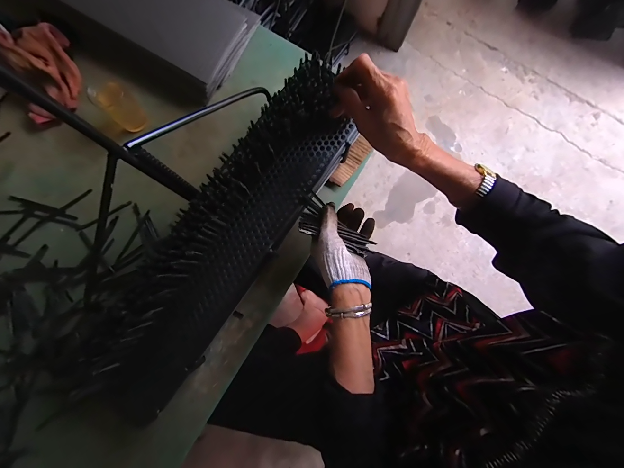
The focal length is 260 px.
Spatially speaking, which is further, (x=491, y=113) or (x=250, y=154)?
(x=491, y=113)

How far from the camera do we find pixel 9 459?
0.426 m

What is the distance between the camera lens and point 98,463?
450 mm

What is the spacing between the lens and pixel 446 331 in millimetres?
387

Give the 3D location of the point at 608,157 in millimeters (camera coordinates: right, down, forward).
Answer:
(1349, -346, 1202)

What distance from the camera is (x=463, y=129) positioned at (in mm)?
1206

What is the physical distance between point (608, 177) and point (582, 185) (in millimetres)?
124

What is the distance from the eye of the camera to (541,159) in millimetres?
1177

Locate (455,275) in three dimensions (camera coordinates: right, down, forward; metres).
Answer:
(0.598, 0.176, 1.103)

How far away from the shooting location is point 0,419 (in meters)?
0.440

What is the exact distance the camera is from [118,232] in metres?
0.490

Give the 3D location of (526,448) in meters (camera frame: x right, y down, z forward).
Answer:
(0.157, 0.157, 0.193)

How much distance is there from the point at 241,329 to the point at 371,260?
287 millimetres

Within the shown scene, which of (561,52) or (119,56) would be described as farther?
(561,52)

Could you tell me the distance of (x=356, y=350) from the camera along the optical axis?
0.330 metres

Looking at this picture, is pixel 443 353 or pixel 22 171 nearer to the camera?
pixel 443 353

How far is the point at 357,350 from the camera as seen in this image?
0.330 meters

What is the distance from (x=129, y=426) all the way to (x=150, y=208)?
351 millimetres

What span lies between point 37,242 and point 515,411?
2.391ft

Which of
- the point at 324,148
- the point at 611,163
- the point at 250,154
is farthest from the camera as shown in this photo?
the point at 611,163

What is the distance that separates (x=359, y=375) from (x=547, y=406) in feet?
0.599

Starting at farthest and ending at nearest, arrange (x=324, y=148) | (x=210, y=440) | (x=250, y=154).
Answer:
1. (x=210, y=440)
2. (x=324, y=148)
3. (x=250, y=154)

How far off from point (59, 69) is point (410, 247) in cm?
114.1
